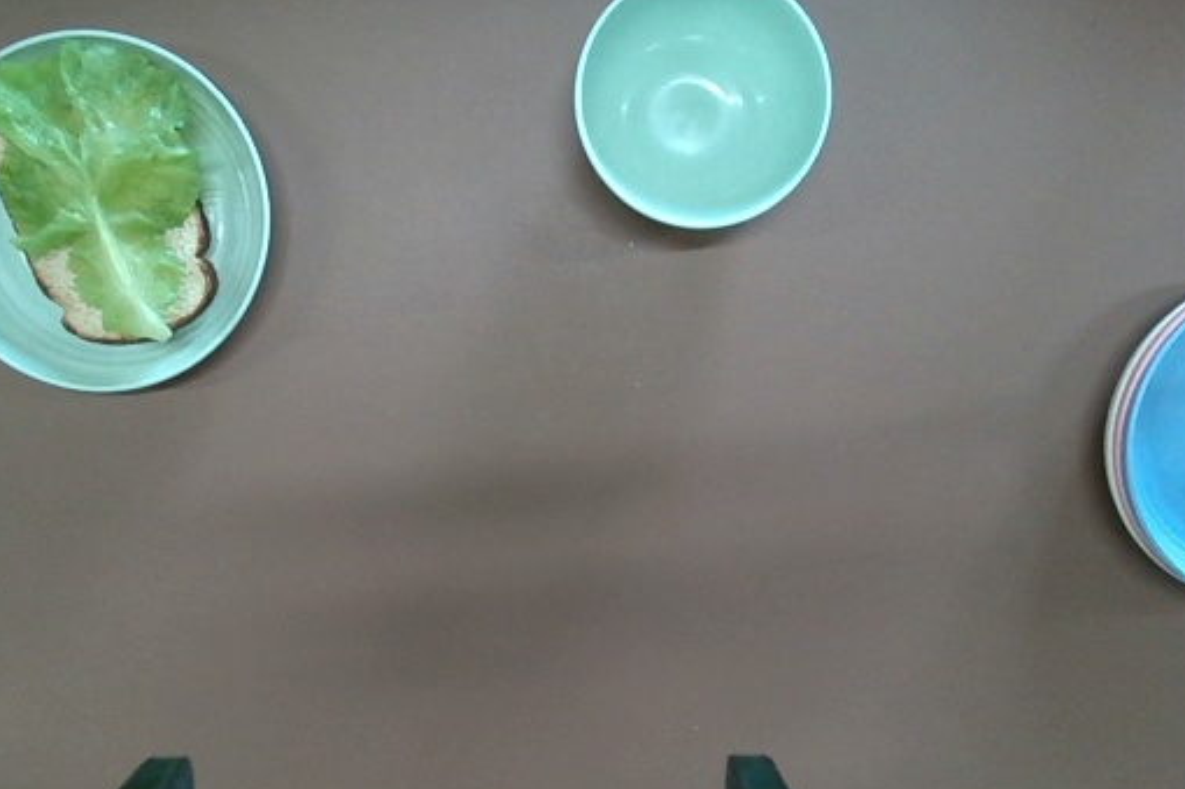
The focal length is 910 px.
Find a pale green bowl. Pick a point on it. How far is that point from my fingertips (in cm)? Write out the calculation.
Where the fingertips would meet: pixel (463, 776), depth ≈ 16.4 cm
Pale green bowl: pixel (701, 82), depth ≈ 50.0 cm
Forward = object depth - fingertip depth = 50.0 - 16.4 = 33.6 cm
Right of the fingertips ≈ 11.2 cm
Down from the fingertips ≈ -25.9 cm
Total distance = sqrt(forward^2 + right^2 + down^2) = sqrt(33.6^2 + 11.2^2 + (-25.9)^2) = 43.9 cm
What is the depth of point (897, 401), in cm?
54.1
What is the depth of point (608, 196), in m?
0.53
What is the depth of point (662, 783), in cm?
57.0
